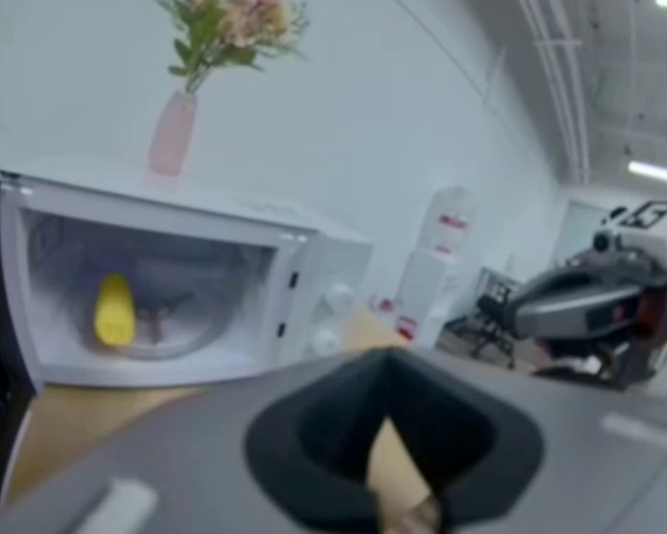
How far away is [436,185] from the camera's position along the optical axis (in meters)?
1.500

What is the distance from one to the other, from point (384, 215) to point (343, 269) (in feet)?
3.601

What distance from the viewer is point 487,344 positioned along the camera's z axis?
2.558m

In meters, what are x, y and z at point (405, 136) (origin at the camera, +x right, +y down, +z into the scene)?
(0.385, -0.723, 1.204)

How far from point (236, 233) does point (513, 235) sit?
3491 mm

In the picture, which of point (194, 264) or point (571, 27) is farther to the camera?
point (571, 27)

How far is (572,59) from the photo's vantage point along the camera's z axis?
44.35 inches

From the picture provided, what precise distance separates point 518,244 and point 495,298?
127.4 centimetres

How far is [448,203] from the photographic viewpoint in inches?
57.31

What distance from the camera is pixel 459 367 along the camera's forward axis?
0.080 m

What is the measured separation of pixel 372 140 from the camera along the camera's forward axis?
43.61 inches

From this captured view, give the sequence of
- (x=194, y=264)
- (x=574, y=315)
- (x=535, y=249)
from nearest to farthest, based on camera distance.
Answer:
1. (x=574, y=315)
2. (x=194, y=264)
3. (x=535, y=249)

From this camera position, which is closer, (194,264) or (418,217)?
(194,264)

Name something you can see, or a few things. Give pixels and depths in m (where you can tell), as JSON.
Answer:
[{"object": "yellow corn cob", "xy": [112, 312]}, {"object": "white microwave", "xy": [182, 284], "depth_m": 0.466}]

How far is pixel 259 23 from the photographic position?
23.3cm

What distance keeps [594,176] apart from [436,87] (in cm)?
420.2

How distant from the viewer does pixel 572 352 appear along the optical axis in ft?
0.501

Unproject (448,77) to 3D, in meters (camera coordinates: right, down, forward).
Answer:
(0.699, -1.210, 1.178)
